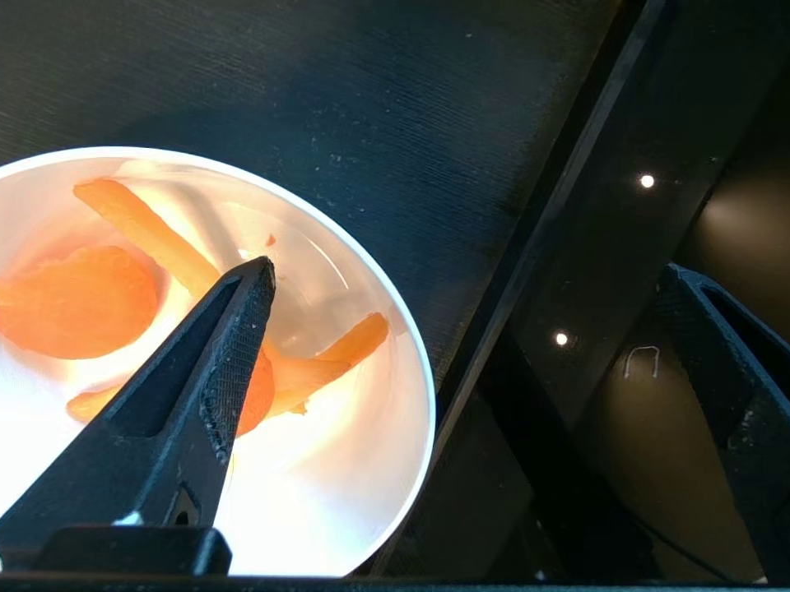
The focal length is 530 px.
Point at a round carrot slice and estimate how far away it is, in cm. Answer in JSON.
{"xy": [76, 307], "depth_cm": 14.3}
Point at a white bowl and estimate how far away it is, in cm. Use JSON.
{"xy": [328, 467], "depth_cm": 16.0}
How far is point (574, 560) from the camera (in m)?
0.20
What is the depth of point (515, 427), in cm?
18.1
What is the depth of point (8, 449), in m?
0.14
